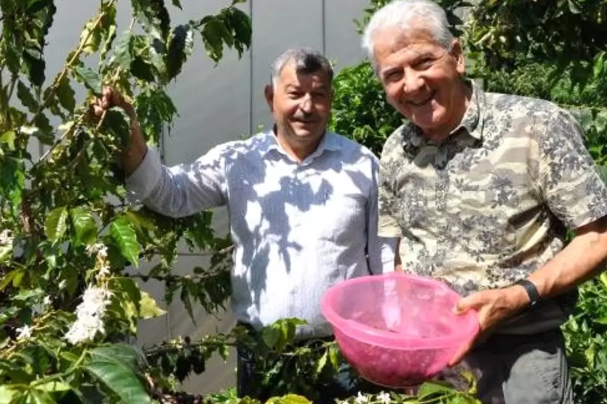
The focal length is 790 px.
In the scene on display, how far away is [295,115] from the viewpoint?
2.12 meters

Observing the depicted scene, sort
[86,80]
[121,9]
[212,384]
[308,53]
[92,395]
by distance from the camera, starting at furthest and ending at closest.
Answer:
[212,384] → [121,9] → [308,53] → [86,80] → [92,395]

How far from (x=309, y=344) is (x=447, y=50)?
0.86 meters

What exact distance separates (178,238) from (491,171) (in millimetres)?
1125

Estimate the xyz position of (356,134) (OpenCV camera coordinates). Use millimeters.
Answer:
(300, -381, 4516)

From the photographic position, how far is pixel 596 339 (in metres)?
2.60

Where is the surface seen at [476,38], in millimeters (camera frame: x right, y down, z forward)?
(700, -662, 3213)

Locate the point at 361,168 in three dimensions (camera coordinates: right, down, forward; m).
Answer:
(0.16, -0.09, 2.19)

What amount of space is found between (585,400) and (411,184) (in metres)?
1.07

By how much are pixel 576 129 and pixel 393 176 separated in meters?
0.43

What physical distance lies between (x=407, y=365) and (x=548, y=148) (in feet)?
1.68

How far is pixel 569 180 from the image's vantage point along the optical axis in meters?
1.56

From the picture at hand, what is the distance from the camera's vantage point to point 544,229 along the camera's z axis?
164cm

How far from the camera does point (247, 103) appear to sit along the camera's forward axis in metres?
4.79

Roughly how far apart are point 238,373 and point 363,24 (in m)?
2.94

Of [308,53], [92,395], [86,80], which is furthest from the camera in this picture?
[308,53]

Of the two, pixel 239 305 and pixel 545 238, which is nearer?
pixel 545 238

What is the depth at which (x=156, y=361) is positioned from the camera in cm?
214

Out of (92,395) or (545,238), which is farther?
(545,238)

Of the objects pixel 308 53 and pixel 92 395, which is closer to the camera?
pixel 92 395

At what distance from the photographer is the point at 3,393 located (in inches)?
34.1

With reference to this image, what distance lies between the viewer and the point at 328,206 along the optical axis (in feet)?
6.93

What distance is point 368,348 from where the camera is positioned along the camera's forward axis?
4.80ft
